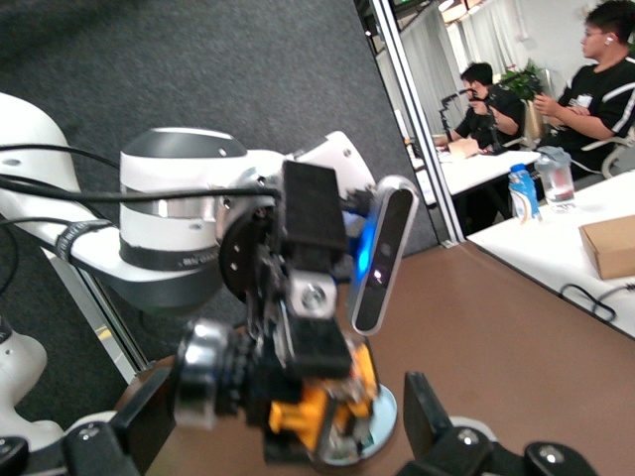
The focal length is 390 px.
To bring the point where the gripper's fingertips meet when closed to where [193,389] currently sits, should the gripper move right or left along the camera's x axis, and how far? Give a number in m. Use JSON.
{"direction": "left", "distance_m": 0.056}

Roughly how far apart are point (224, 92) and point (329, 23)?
15.50 inches

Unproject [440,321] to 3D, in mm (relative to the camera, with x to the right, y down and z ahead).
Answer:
(284, 194, 906)

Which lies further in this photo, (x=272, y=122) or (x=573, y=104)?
(x=573, y=104)

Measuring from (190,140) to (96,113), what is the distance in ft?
3.621

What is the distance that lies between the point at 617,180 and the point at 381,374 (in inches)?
41.63

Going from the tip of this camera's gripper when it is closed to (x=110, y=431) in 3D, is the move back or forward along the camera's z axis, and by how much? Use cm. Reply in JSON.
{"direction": "back", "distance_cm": 5.5}

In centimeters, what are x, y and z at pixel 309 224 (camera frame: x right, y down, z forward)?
(-0.6, -0.9, 22.1)

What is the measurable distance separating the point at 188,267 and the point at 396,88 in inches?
42.29

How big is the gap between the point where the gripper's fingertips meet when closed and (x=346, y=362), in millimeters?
33

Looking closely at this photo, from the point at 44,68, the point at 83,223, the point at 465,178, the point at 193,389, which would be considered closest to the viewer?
the point at 193,389

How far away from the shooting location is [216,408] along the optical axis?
0.207 meters

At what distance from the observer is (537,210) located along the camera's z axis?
1.194 metres

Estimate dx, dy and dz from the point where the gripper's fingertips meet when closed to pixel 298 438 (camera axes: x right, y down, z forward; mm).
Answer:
(-1, 51, 49)

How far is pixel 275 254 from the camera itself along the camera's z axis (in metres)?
0.229

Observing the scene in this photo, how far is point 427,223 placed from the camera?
133.2cm

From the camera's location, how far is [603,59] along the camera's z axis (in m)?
2.079

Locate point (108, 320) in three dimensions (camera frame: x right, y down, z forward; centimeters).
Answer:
(-70.3, 26.9, 126.8)

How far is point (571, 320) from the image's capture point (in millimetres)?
742

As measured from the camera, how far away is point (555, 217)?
1168 mm

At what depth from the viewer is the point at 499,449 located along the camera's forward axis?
0.346 ft

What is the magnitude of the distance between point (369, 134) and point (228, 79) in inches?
18.97

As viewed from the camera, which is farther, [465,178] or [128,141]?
[465,178]

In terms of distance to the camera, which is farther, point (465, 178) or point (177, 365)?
point (465, 178)

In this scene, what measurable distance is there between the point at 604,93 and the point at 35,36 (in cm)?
255.4

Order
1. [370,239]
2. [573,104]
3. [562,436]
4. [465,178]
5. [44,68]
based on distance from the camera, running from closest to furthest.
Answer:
1. [370,239]
2. [562,436]
3. [44,68]
4. [465,178]
5. [573,104]

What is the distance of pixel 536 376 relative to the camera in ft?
2.130
